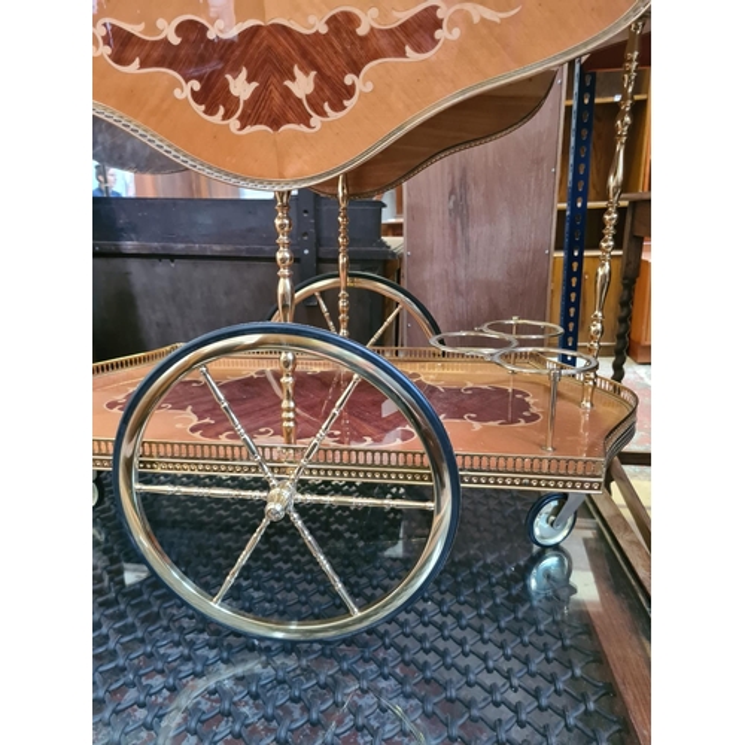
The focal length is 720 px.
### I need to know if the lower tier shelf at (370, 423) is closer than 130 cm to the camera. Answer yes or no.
yes

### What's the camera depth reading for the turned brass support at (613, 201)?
~79.6 cm

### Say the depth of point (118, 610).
~75.4 cm

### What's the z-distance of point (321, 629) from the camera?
~68.0 cm

